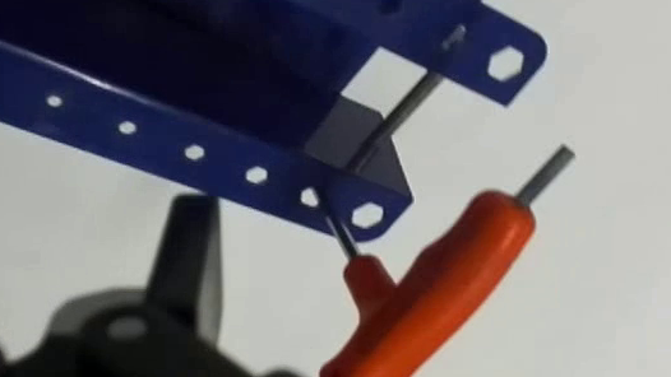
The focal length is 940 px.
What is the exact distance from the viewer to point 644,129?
41.0cm

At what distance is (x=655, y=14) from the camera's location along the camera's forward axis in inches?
14.91

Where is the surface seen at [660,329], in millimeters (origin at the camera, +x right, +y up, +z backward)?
(171, -74, -494)

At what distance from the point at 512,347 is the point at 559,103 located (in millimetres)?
148

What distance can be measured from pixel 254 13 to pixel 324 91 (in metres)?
0.04

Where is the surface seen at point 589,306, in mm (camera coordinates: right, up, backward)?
(128, -59, -472)

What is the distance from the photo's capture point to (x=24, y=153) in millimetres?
361

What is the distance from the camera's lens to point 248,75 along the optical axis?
1.074 ft

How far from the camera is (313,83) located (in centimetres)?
35.0

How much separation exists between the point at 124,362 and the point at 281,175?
0.21 m

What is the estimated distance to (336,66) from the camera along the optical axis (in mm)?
348

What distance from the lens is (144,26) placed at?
311 millimetres

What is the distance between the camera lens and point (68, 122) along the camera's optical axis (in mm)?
288

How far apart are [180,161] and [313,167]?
44 mm

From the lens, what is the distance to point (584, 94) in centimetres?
39.5

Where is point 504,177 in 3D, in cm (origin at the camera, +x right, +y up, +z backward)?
(7.6, 0.5, -41.9)

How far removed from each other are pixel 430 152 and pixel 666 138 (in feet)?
0.35
